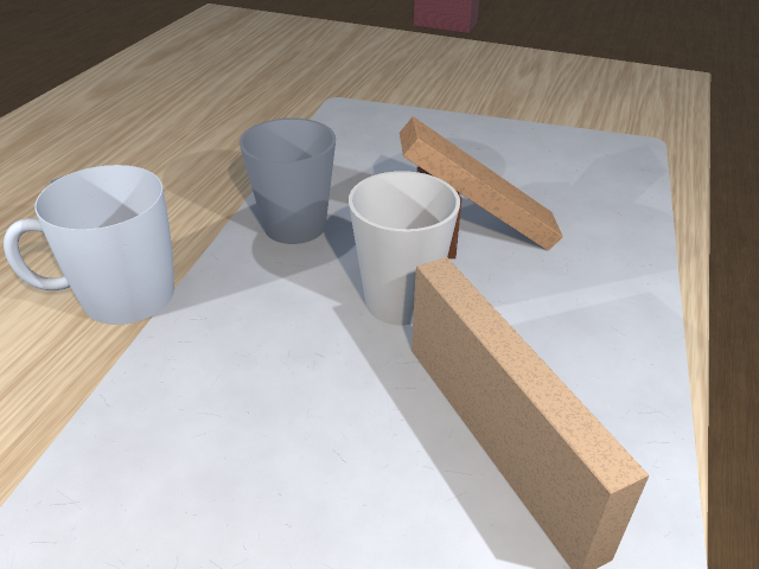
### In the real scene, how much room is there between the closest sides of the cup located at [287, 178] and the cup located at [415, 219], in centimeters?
6

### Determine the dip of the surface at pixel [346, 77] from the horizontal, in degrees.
0

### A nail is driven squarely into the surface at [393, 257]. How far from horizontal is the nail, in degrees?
7

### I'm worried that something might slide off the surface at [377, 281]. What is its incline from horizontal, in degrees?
83

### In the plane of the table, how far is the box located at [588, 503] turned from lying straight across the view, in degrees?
64

